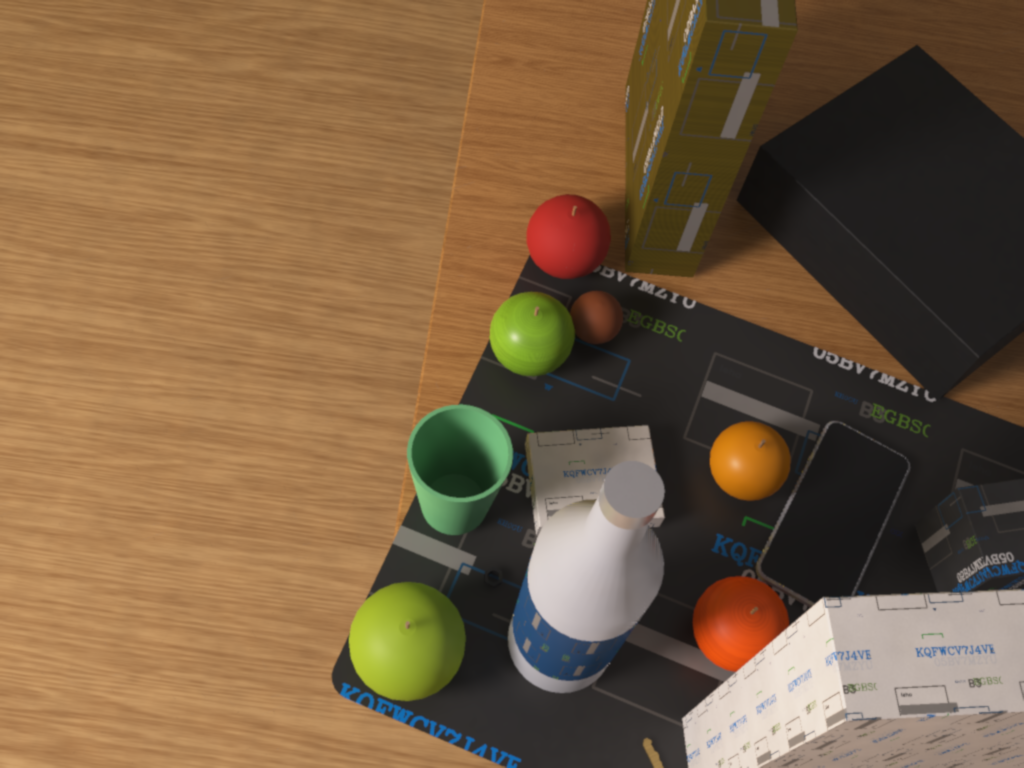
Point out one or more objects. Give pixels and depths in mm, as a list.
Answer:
- box (694, 119): 800 mm
- cup (458, 466): 870 mm

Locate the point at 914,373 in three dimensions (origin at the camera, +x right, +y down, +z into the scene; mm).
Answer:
(331, -9, 951)

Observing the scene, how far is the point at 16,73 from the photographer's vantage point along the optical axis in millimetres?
2008

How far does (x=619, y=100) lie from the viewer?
1063mm

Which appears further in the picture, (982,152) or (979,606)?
(982,152)

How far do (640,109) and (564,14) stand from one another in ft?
0.64

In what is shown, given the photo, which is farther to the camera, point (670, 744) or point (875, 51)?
point (875, 51)

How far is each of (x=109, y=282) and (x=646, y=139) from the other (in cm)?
118.8

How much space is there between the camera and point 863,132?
3.172ft

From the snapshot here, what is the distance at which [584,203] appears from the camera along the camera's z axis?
3.057 feet

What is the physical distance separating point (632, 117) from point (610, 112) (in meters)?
0.05

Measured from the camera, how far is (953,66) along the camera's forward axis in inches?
43.95

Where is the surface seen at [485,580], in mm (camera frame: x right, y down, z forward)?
(-19, 143, 843)

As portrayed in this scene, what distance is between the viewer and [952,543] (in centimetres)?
84.4

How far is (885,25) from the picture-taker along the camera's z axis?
113.3 cm

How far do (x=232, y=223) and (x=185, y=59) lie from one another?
1.188ft

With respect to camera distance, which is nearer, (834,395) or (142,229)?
(834,395)

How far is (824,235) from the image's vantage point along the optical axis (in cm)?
94.8
